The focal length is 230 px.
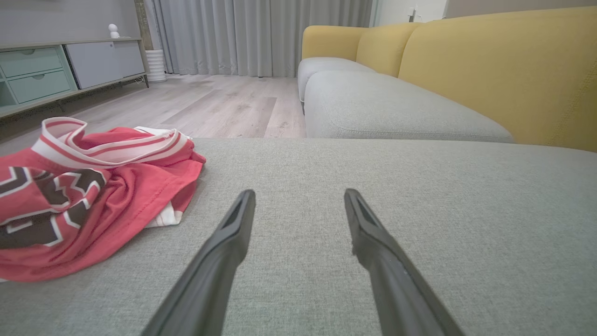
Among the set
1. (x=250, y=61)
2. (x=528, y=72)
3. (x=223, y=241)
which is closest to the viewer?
(x=223, y=241)

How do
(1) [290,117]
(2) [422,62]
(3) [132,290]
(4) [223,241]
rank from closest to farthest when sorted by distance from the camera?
(4) [223,241]
(3) [132,290]
(2) [422,62]
(1) [290,117]

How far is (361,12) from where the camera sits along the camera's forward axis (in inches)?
122.84

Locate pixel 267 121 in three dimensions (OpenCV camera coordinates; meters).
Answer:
(-0.218, -0.410, 1.650)

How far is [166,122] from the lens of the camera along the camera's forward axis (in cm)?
155.6

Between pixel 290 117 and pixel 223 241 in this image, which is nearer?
pixel 223 241

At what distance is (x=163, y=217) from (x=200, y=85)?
9.709 ft

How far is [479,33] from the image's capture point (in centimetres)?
83.9

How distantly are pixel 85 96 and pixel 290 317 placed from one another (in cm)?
294.1

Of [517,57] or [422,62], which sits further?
[422,62]

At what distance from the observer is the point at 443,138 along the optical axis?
609 millimetres

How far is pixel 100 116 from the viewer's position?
1629 millimetres

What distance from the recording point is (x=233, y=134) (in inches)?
55.72

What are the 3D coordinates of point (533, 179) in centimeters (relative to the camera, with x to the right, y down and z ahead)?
(32.1, 0.2, 29.8)

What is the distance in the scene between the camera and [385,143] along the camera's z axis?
0.410 metres

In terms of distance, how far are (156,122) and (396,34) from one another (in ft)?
5.835

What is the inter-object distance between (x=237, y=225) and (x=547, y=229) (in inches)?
12.02

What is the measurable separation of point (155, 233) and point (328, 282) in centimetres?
16.0

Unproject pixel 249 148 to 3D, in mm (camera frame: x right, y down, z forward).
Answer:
(-80, -48, 376)

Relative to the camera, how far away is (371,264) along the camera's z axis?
0.079 metres

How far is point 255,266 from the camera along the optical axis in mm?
180

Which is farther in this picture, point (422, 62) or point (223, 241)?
point (422, 62)

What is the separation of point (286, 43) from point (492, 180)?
3.584 m
